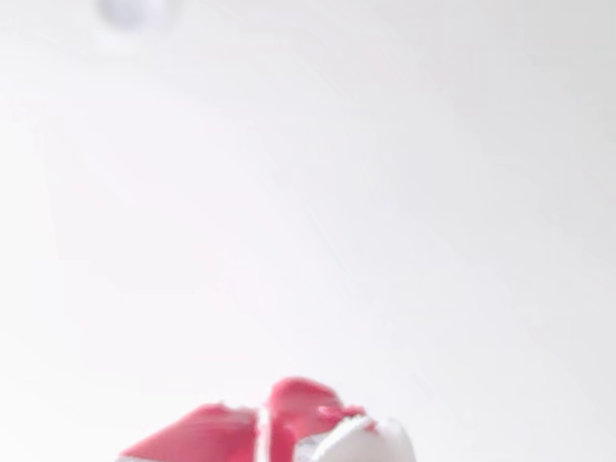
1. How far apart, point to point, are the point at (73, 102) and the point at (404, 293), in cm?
30.8 cm
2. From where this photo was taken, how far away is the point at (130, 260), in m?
0.802 m
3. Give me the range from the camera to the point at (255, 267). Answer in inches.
32.1 in
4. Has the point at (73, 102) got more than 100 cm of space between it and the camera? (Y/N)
N
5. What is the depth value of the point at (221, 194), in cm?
82.1 cm
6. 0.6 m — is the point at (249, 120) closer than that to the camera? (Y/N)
N
